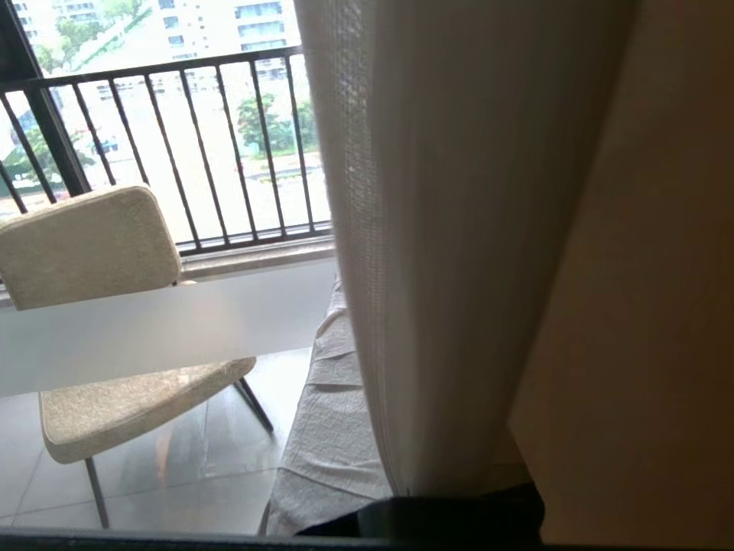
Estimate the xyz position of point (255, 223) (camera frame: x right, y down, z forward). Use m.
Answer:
(-0.421, -0.197, 1.915)

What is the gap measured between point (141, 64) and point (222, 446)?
1.233m

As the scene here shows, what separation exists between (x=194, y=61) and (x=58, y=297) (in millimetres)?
830

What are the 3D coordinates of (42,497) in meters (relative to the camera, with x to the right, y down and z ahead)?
(-0.980, 0.672, 1.465)

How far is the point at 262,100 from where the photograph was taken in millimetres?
1647

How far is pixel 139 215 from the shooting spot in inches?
60.35

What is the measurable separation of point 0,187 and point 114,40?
0.672 metres

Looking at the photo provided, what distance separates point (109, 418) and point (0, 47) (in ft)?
3.784

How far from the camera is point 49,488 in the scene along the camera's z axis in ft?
4.886

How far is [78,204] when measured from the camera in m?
1.428

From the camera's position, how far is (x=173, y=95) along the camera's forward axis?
1.593 metres

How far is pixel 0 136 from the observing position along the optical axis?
5.199 feet

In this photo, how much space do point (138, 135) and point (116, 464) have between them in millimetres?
1071

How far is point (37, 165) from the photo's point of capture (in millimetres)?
1657

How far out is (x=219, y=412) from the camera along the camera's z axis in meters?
1.680

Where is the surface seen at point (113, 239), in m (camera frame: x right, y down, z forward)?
(-0.773, -0.110, 1.505)

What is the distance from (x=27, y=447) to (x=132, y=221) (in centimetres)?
83.2

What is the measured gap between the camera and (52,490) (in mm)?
1481
